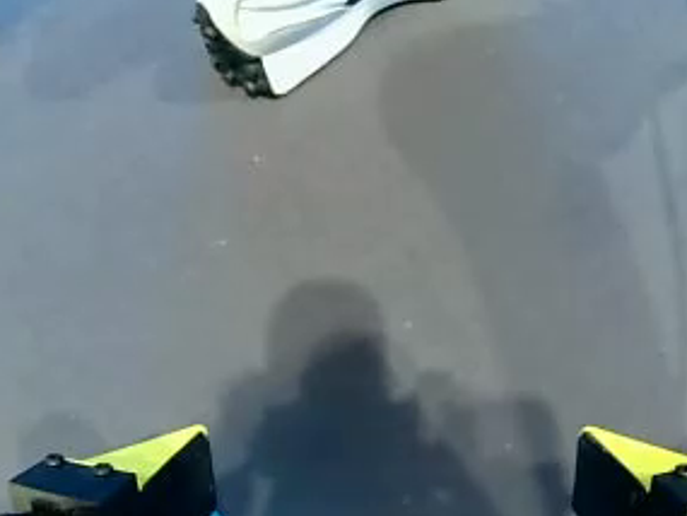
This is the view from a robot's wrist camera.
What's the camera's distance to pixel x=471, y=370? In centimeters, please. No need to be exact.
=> 30 cm.
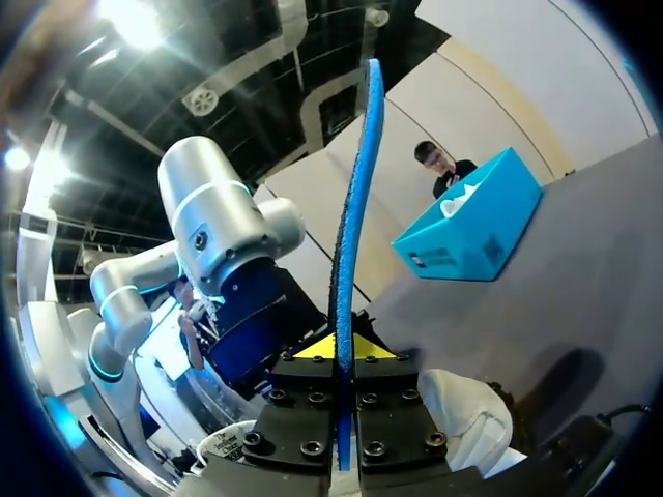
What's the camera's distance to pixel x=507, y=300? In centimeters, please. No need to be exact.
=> 25 cm.
